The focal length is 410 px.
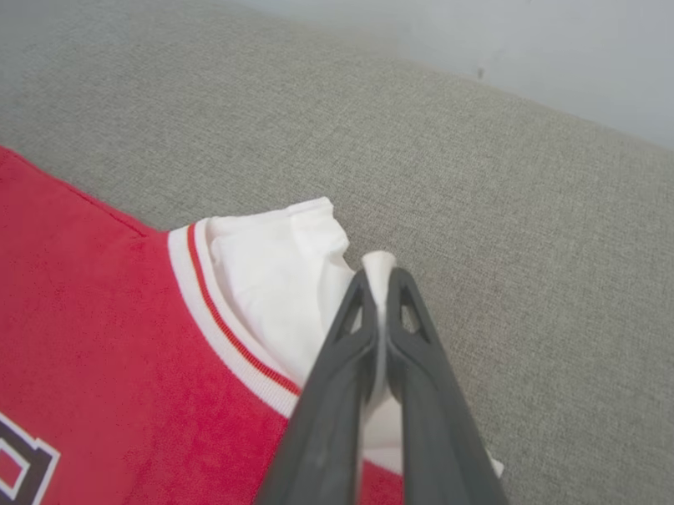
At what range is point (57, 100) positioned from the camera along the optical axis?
0.819 ft

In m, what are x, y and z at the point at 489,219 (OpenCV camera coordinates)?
(0.074, -0.016, 0.193)

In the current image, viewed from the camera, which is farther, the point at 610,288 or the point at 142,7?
the point at 142,7

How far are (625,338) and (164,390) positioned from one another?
0.181 m

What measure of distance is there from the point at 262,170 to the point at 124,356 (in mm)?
103

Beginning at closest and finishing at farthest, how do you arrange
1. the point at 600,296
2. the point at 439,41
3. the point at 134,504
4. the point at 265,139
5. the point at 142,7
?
the point at 134,504, the point at 600,296, the point at 265,139, the point at 142,7, the point at 439,41

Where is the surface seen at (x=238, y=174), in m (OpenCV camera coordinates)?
(-0.048, -0.039, 0.213)

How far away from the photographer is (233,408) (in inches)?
5.89

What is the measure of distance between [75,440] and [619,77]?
44.6 centimetres

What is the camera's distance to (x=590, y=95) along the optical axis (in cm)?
35.8

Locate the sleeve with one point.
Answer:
(281, 289)

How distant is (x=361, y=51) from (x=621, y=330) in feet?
0.773

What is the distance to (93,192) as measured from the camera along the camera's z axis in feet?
0.692

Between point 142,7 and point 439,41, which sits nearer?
point 142,7

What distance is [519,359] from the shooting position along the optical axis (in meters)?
0.157

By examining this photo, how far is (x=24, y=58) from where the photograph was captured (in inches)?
10.86

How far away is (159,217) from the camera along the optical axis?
0.201m

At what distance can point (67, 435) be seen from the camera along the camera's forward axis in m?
0.153
